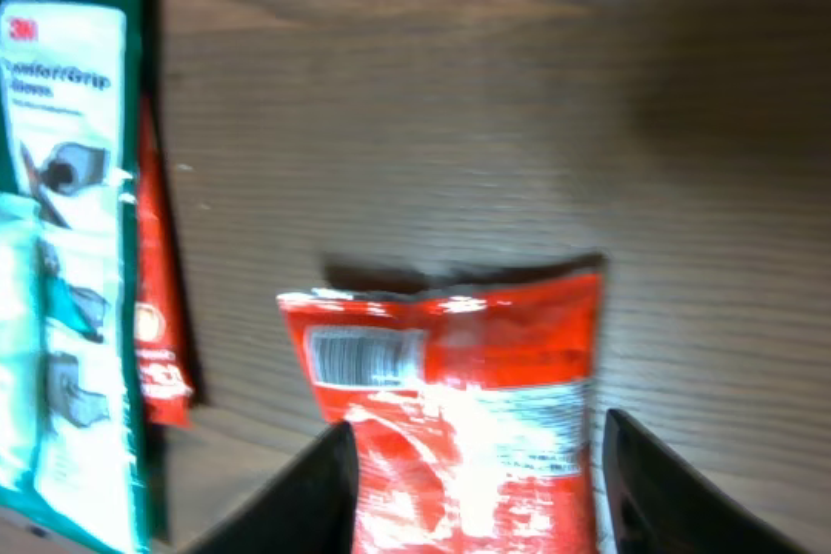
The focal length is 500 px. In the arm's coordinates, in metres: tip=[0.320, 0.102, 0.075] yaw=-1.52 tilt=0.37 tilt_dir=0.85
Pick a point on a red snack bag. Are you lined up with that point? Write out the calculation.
Red snack bag: pixel (453, 371)
Spot straight below the gripper: (522, 356)
Offset right in the image ≈ -0.021 m
Offset up in the image ≈ -0.006 m
Image right, in the arm's axes = (cos(yaw), sin(yaw)) = (cos(-1.52), sin(-1.52)) = (0.051, -0.999)
Image up, in the arm's axes = (-sin(yaw), cos(yaw)) = (0.999, 0.051)
Move = offset right × image right + offset up × image up = -0.021 × (0.051, -0.999) + (-0.006) × (0.999, 0.051) = (-0.007, 0.021) m
Target = tip + move = (0.320, 0.102) + (-0.007, 0.021) = (0.313, 0.123) m
Length of the move = √((-0.007)² + 0.021²) = 0.022 m
Lined up (within 0.02 m)? 0.022 ≥ 0.02, so no
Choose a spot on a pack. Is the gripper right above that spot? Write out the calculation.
Pack: pixel (60, 62)
Spot straight below the gripper: (522, 356)
Offset right in the image ≈ -0.182 m
Offset up in the image ≈ 0.098 m
Image right, in the arm's axes = (cos(yaw), sin(yaw)) = (cos(-1.52), sin(-1.52)) = (0.051, -0.999)
Image up, in the arm's axes = (-sin(yaw), cos(yaw)) = (0.999, 0.051)
Move = offset right × image right + offset up × image up = -0.182 × (0.051, -0.999) + 0.098 × (0.999, 0.051) = (0.089, 0.187) m
Target = tip + move = (0.320, 0.102) + (0.089, 0.187) = (0.409, 0.289) m
Length of the move = √(0.089² + 0.187²) = 0.207 m
Lined up (within 0.02 m)? 0.207 ≥ 0.02, so no
